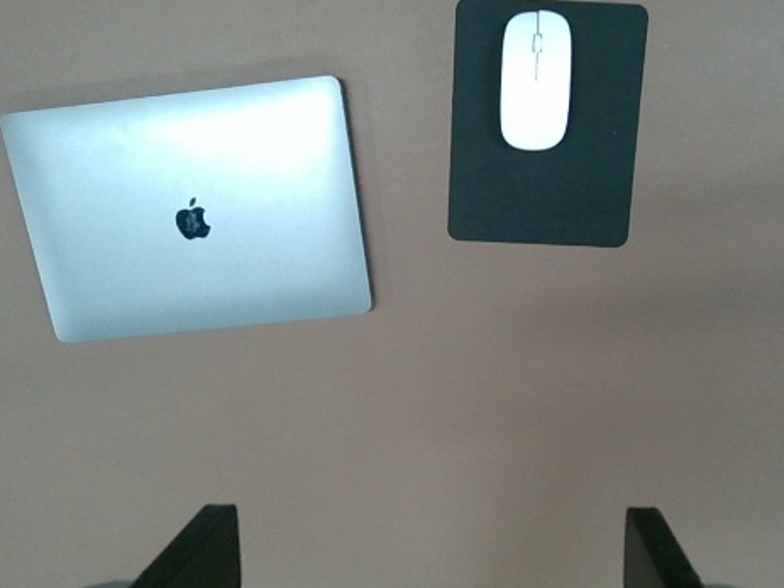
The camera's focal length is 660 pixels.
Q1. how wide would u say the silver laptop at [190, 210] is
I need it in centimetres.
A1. I'd put it at 21.1 cm.

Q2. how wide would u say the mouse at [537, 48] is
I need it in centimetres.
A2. I'd put it at 5.7 cm.

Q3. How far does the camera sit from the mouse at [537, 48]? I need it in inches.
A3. Estimated at 21.4 in.

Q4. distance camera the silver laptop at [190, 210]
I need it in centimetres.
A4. It's about 59.0 cm away.

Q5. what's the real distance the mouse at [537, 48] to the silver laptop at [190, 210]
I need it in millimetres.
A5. Best guess: 338 mm.

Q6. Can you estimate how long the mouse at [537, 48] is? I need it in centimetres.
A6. It measures roughly 11.3 cm.

